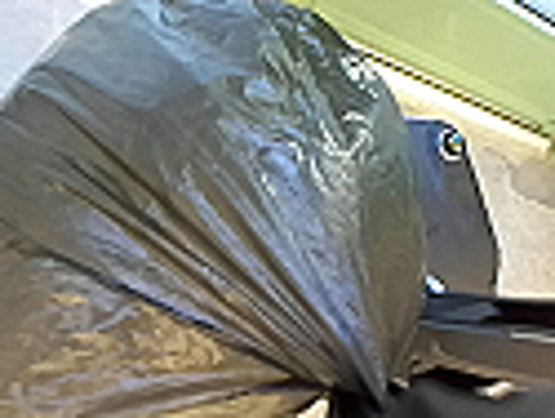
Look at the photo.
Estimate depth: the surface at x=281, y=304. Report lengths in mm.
The camera is 126 mm from the surface at x=281, y=304.
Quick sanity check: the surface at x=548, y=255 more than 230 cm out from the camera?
No.
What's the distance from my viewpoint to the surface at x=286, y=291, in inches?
About 5.0 in from the camera.
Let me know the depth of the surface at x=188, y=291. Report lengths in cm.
About 12.9 cm.
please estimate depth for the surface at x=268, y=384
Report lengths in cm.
About 12.8 cm from the camera.
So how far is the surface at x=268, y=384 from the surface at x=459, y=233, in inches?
Roughly 21.9 in.
